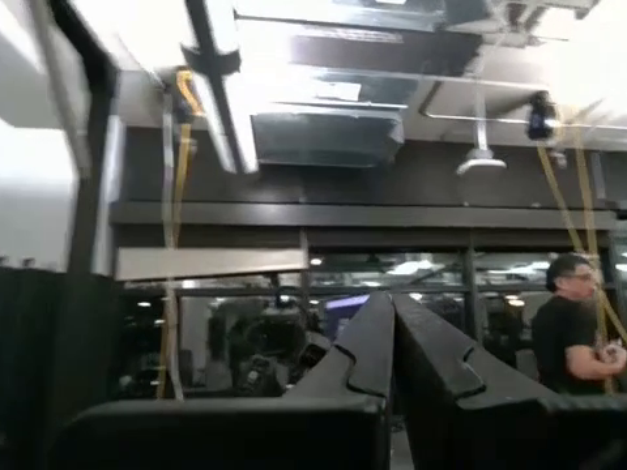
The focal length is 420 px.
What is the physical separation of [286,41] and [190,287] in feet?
7.46

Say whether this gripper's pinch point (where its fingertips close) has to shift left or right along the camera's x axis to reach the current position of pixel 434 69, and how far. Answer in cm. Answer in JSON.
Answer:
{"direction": "right", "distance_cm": 67.9}

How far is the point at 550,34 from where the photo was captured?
2.56 metres

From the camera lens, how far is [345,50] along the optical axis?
88.97 inches

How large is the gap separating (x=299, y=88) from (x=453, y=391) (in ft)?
9.08

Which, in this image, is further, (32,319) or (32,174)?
(32,174)

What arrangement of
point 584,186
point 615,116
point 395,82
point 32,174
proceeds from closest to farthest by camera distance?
point 395,82 → point 32,174 → point 615,116 → point 584,186

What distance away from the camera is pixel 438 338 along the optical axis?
7.6 centimetres

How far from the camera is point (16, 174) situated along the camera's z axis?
2820 millimetres

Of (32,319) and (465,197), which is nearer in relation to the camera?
(32,319)

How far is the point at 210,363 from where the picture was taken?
3.58m

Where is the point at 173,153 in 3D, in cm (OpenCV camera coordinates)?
(-122.1, -72.0, 385.1)

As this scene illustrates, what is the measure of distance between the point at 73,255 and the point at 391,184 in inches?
131.93

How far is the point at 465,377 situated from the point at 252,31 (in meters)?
2.37

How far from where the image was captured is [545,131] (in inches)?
134.03

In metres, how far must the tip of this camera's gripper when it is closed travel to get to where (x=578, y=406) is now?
0.07

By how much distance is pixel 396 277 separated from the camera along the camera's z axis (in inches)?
147.10

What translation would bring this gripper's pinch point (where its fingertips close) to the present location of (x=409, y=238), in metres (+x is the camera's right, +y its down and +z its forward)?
(0.854, 0.010, 3.657)

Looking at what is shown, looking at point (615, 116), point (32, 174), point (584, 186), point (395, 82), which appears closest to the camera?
point (395, 82)

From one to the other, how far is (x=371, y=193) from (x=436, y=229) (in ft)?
2.23

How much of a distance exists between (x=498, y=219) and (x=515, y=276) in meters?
0.55

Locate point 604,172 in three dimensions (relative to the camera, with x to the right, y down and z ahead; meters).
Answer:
(3.041, -0.653, 4.106)

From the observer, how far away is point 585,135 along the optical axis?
12.412 feet

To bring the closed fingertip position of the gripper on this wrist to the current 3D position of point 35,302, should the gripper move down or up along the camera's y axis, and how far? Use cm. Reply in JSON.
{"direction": "down", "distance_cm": 37.4}

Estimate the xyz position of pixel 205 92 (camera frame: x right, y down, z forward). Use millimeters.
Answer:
(-460, -619, 1876)

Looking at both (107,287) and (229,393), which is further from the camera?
(229,393)

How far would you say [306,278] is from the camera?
3.73 m
